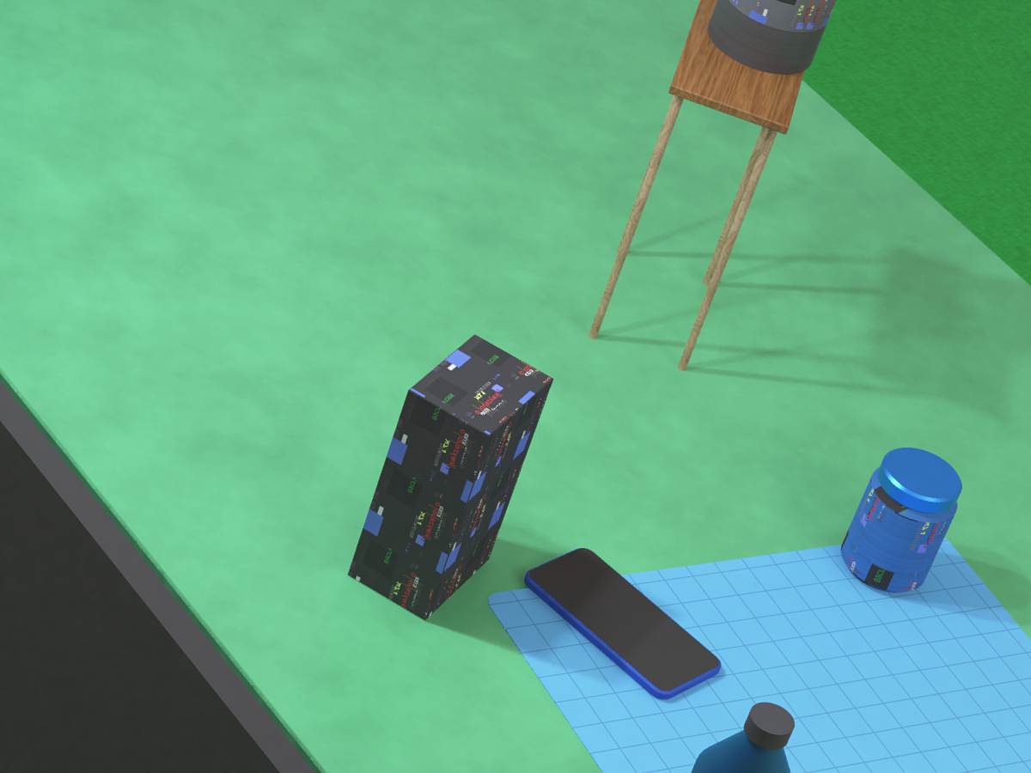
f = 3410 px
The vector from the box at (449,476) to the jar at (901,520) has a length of 0.39 m.
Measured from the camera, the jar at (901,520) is 2.57 m away.
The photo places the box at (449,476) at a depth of 2.37 m.
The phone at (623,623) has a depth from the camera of 2.48 m.
